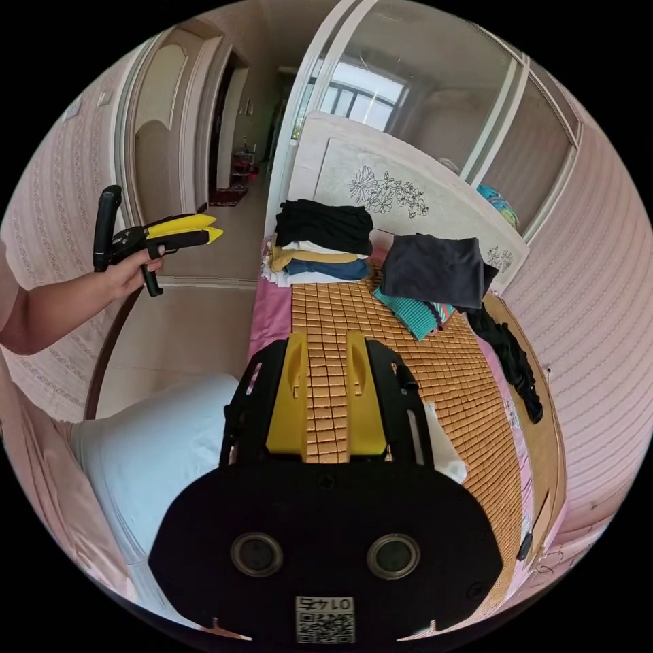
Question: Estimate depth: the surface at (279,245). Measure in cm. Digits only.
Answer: 56.0

